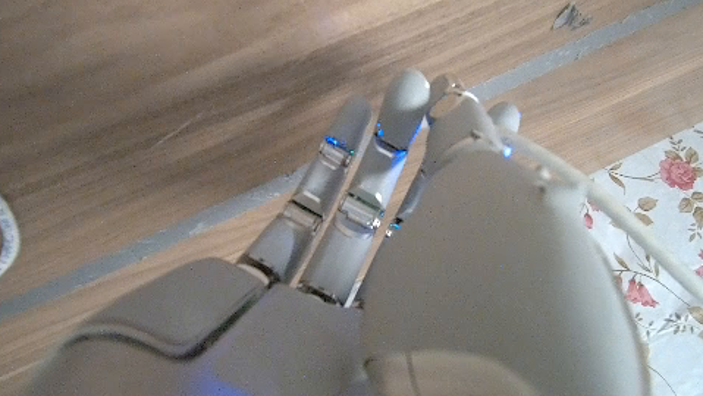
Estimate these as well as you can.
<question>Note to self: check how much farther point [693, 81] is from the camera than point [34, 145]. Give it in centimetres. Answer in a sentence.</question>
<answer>Point [693, 81] is 18.0 cm farther back.</answer>
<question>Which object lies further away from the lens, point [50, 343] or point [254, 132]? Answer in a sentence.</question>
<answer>The more distant is point [50, 343].</answer>
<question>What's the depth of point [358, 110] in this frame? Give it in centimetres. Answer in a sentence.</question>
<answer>The camera is 14.3 cm from point [358, 110].</answer>
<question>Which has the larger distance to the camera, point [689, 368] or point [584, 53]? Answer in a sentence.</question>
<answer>I'd go with point [689, 368].</answer>
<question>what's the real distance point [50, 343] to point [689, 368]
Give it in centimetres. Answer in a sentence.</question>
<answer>My estimate is 64.5 cm.</answer>
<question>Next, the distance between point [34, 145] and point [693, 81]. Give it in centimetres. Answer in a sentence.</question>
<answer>The distance is about 53.6 cm.</answer>
